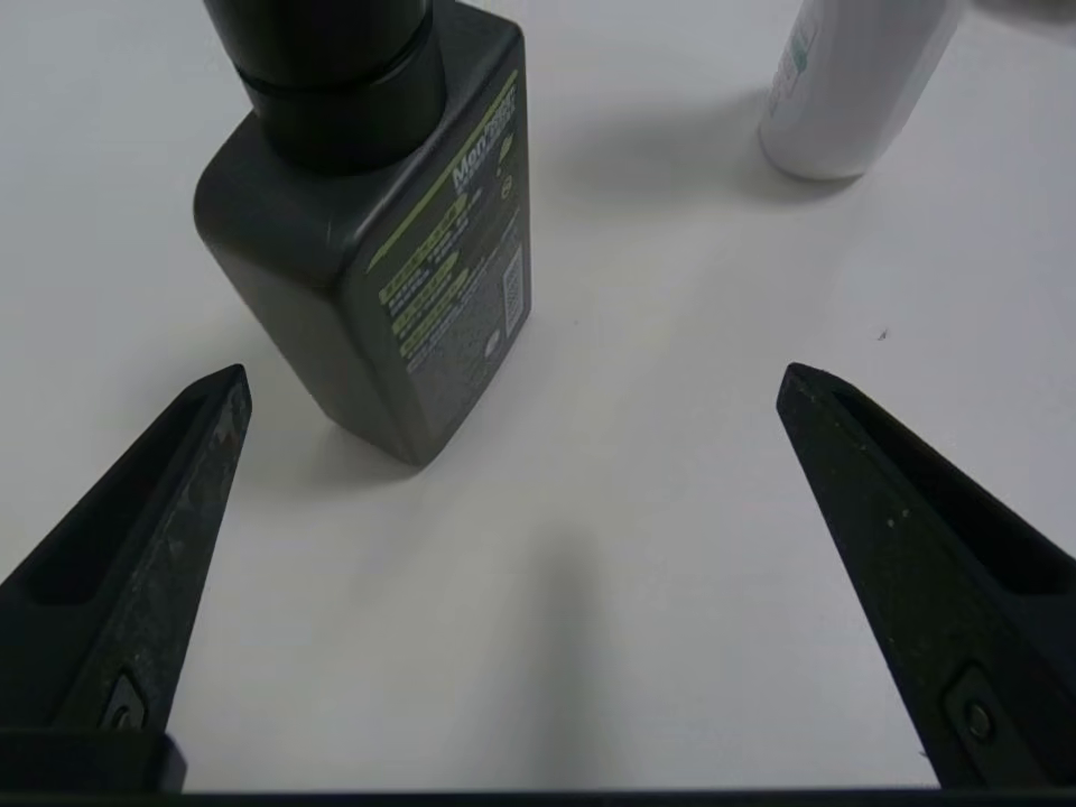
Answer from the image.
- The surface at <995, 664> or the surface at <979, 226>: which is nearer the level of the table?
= surface at <979, 226>
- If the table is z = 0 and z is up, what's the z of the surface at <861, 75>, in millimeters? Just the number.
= 45
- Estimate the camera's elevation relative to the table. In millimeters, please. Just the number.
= 195
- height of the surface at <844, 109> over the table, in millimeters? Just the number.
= 34
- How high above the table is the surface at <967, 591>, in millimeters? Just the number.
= 110
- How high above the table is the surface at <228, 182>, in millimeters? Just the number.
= 103
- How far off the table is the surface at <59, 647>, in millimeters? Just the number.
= 127
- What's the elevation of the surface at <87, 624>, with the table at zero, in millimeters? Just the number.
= 125
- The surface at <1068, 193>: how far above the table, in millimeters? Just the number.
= 0
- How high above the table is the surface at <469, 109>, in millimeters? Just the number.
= 102
